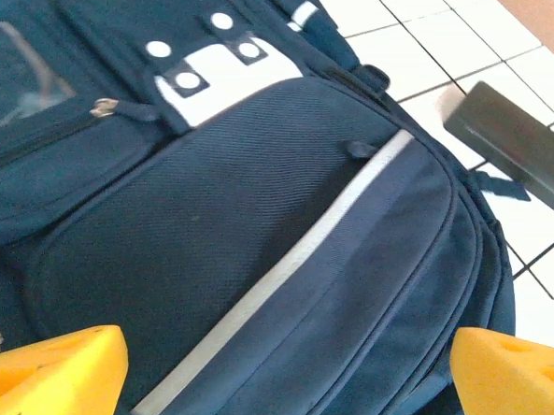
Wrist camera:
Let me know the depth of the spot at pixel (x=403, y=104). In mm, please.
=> 387 millimetres
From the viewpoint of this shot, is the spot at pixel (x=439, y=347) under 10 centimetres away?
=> No
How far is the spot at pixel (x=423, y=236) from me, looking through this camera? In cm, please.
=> 21.4 centimetres
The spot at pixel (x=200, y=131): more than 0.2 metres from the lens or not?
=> Yes
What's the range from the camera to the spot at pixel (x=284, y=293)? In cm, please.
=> 19.3 centimetres
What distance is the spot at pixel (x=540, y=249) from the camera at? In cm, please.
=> 33.7 centimetres
